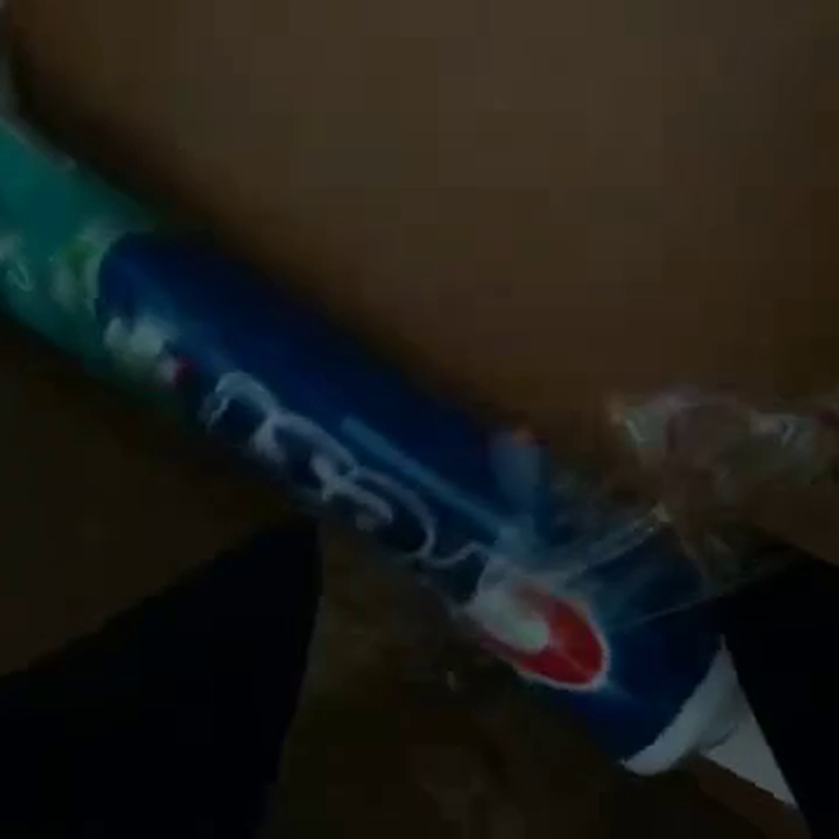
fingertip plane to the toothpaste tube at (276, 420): 2.3 cm
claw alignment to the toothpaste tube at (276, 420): left: 3.8 cm / up: 1.1 cm
